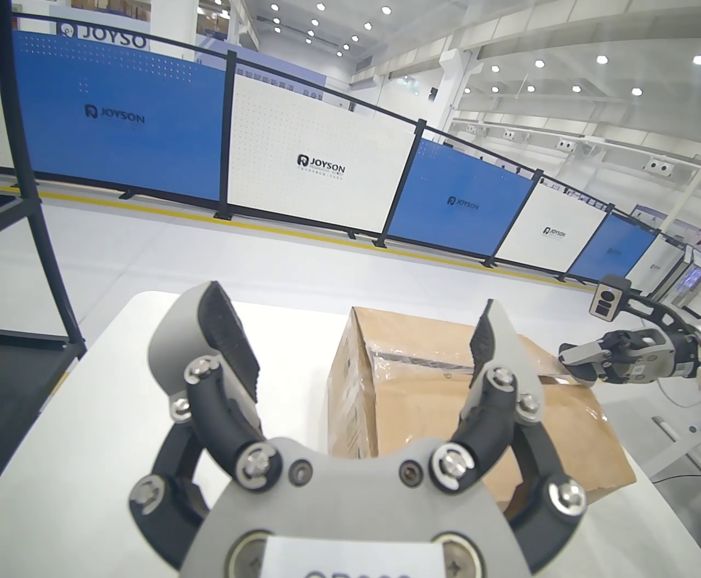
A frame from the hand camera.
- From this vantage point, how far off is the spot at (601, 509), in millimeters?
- The camera is 378 millimeters from the spot at (601, 509).
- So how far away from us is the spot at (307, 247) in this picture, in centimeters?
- The spot at (307, 247) sits about 227.5 centimeters away.
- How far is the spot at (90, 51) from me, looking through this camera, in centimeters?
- Maybe 144.9 centimeters.
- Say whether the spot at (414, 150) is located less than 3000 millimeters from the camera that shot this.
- yes
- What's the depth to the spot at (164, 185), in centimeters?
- That's 201.6 centimeters.
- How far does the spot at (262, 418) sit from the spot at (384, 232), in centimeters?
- Looks like 248.3 centimeters.
